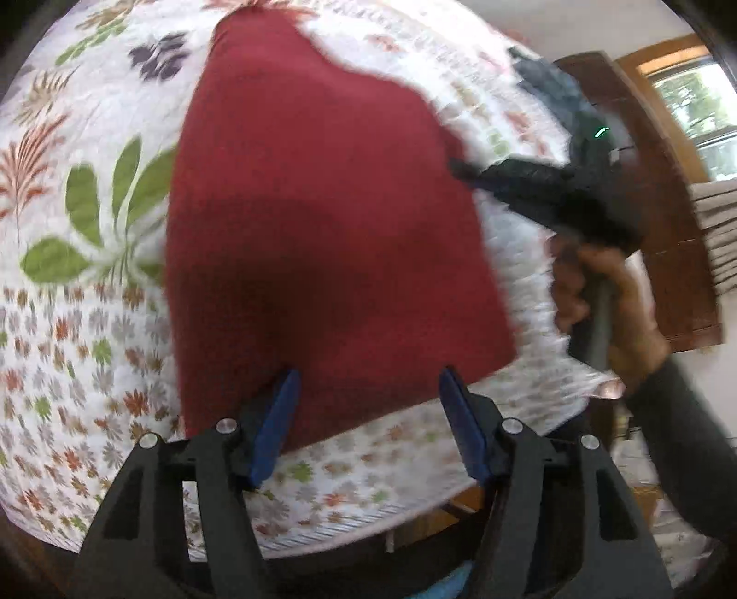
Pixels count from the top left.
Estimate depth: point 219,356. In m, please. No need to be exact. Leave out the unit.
0.11

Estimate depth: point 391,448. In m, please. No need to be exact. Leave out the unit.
0.16

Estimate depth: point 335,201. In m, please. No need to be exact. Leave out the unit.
0.16

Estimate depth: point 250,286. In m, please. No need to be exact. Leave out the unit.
0.12

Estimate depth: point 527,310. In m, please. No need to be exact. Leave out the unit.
0.28

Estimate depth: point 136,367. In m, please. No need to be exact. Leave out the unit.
0.10

